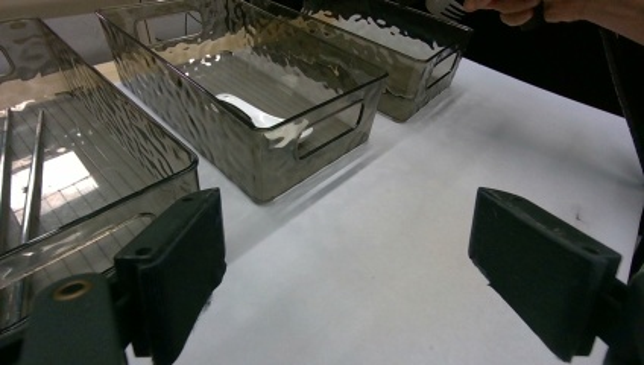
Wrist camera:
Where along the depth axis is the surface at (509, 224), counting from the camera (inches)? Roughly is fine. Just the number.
3
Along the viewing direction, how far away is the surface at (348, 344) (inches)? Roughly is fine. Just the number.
8
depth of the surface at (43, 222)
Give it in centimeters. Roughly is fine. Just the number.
23
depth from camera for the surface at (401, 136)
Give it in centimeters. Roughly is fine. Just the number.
37
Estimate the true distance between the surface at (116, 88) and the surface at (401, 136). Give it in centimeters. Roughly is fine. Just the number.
27
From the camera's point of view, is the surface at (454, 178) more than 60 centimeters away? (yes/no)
No
